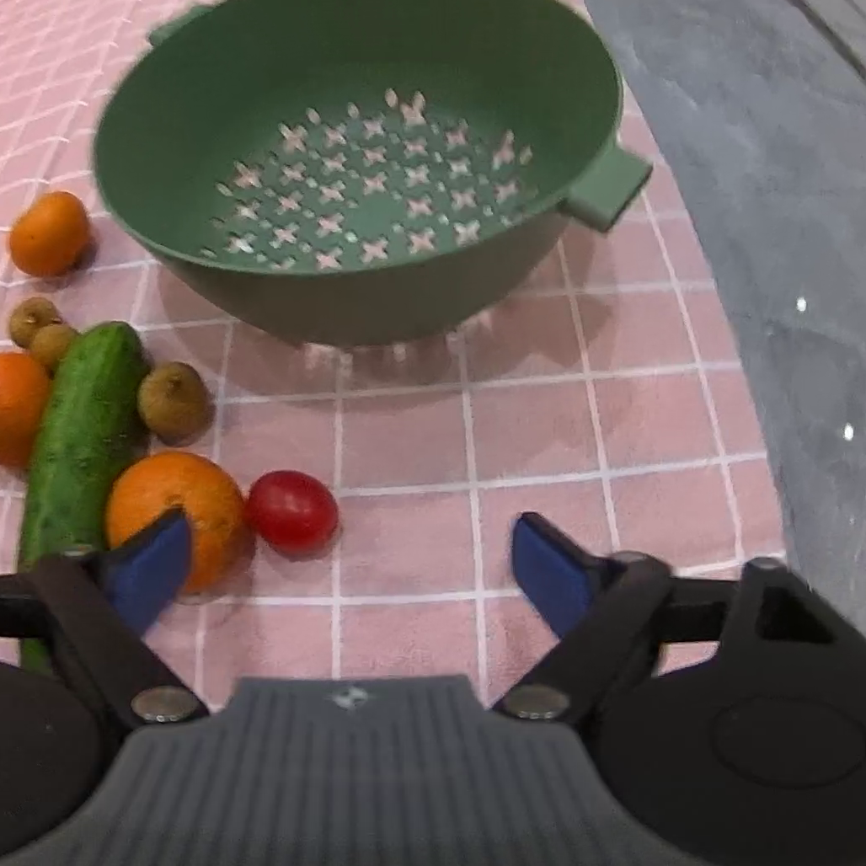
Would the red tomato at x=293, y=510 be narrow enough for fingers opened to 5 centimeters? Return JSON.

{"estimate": true}

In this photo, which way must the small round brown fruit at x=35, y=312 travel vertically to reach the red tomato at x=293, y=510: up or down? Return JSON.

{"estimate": "down"}

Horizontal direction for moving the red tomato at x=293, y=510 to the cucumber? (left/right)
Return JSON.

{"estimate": "left"}

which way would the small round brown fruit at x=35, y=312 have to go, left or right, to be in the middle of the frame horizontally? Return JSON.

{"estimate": "right"}

